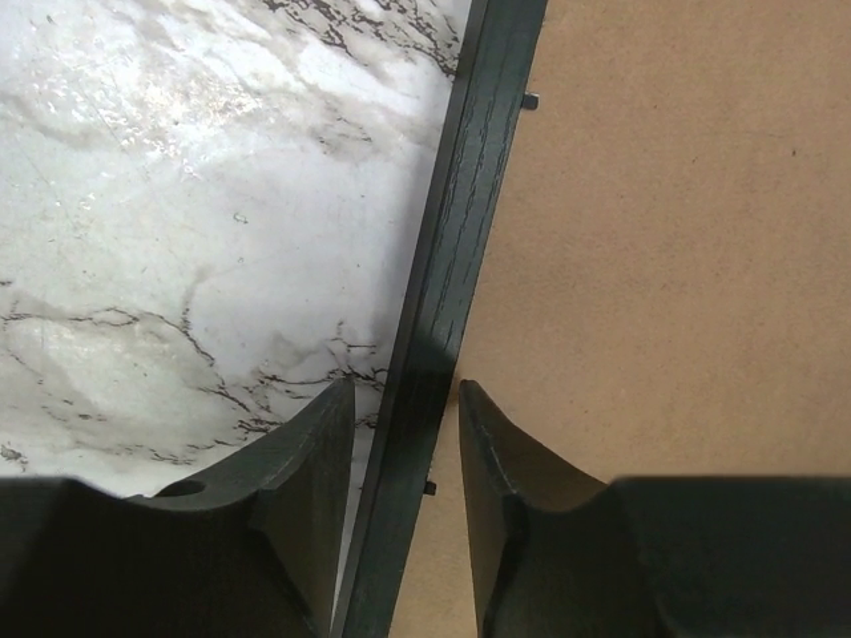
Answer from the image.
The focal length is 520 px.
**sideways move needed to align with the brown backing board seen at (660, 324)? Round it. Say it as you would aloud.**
Three inches to the right.

